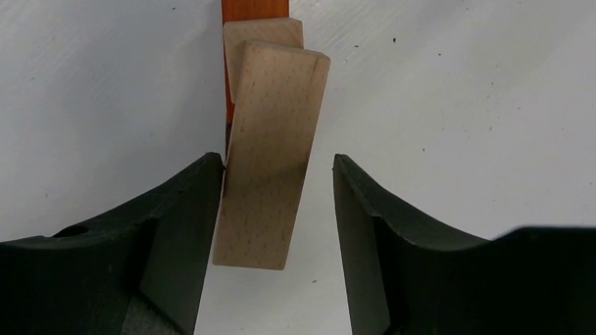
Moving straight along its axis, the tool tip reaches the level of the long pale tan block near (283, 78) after 1.4 cm.
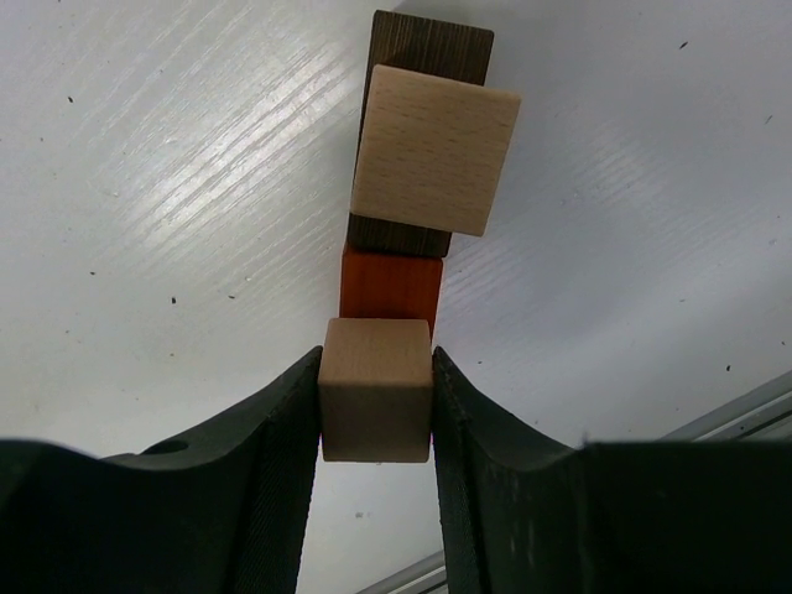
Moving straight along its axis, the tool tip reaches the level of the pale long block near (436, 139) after 0.5 cm.
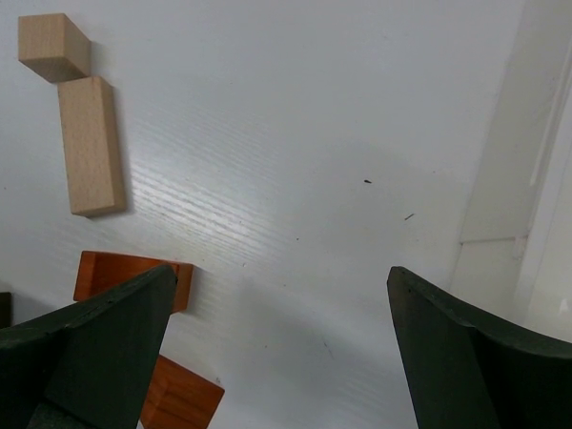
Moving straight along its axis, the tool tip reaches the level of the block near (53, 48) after 15.1 cm.
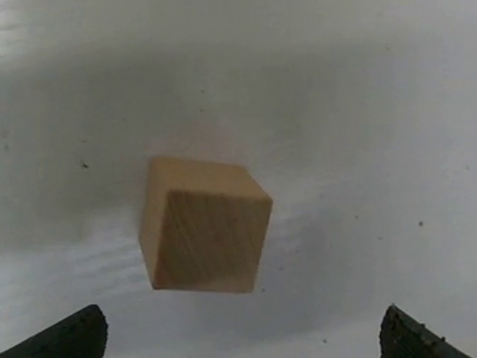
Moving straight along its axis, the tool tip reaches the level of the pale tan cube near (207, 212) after 1.9 cm.
